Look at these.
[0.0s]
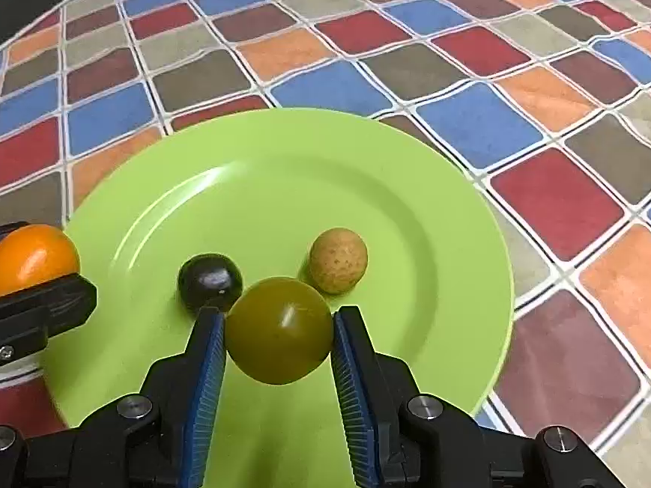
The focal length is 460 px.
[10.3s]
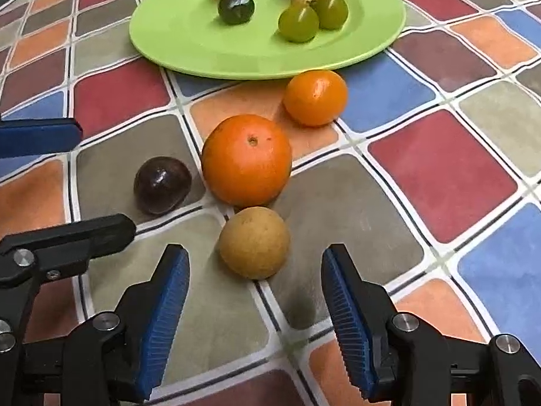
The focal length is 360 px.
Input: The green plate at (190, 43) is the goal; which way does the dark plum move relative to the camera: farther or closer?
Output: farther
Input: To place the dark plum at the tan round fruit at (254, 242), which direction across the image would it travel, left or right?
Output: right
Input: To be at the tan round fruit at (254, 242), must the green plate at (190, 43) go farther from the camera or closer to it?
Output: closer
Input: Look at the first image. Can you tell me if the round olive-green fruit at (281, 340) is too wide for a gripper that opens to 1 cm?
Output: yes
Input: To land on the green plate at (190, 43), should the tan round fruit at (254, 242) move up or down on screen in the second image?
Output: up
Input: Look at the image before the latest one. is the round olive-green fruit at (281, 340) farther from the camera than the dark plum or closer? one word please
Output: closer
